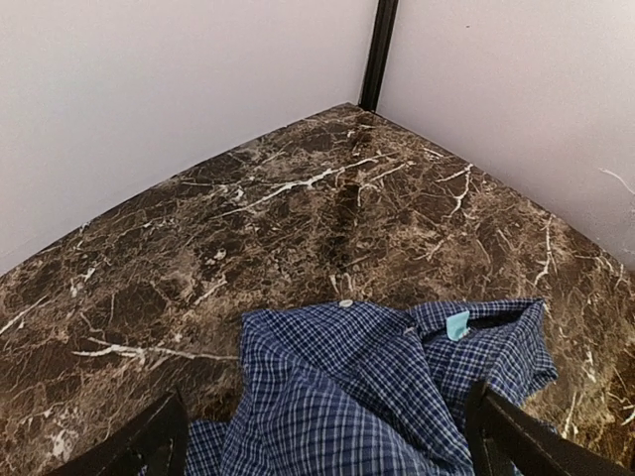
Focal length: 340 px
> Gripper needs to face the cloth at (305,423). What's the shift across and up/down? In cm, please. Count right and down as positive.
(-0.7, 7.9)
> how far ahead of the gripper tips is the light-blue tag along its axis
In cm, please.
12.0
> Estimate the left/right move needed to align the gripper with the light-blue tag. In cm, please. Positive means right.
10.3
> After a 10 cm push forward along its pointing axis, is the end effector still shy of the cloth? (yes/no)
no
